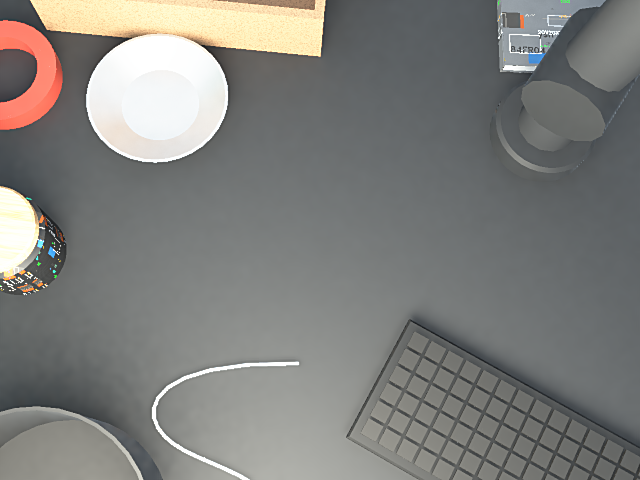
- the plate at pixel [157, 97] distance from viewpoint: 32.8 in
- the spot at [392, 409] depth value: 29.4 in
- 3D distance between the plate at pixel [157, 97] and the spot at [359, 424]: 15.7 in
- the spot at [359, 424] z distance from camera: 29.2 in
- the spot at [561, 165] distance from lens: 31.4 in
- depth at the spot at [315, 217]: 31.8 in
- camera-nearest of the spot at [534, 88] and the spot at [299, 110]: the spot at [534, 88]
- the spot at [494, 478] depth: 28.7 in
